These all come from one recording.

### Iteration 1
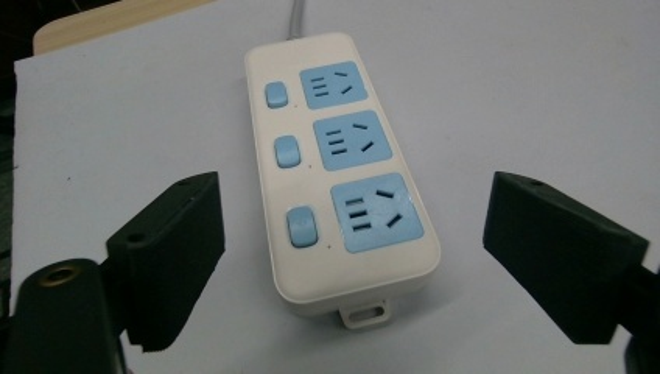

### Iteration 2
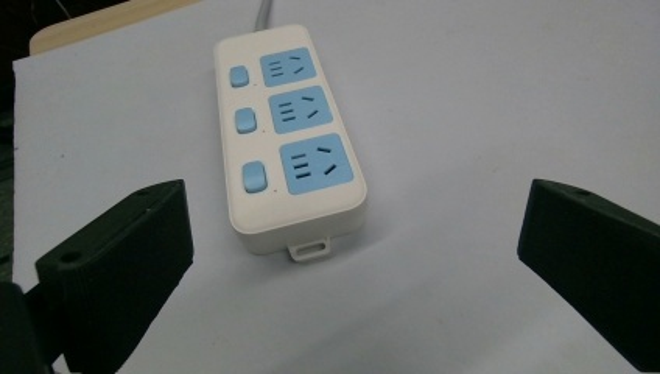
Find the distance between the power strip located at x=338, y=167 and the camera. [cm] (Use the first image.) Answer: It's 16.1 cm away.
